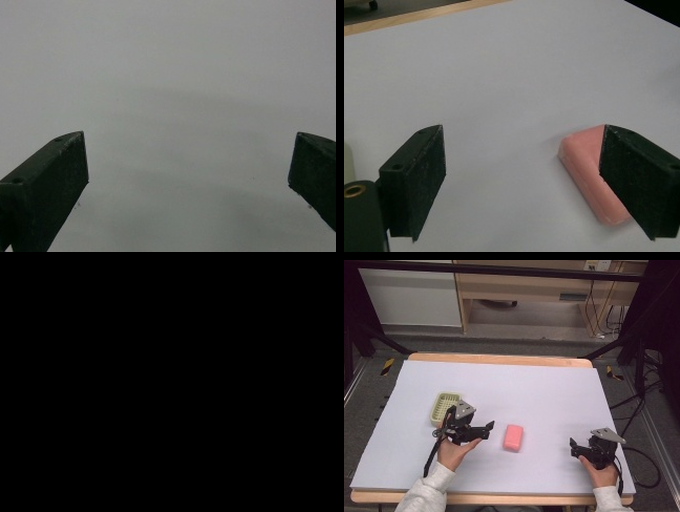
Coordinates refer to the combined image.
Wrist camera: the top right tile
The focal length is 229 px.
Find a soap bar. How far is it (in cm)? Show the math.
Location: (590, 175)
Edge pixels: (578, 131), (605, 224)
Size in the image = √((605 − 578)² + (224 − 131)²) = 97 px
Physical size ≈ 7.7 cm
Depth = focal length × physical size / size in the image = 229 × 7.7 / 97 = 18.2 cm
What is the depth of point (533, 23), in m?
0.374
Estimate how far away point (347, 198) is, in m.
0.062
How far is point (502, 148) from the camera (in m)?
0.220
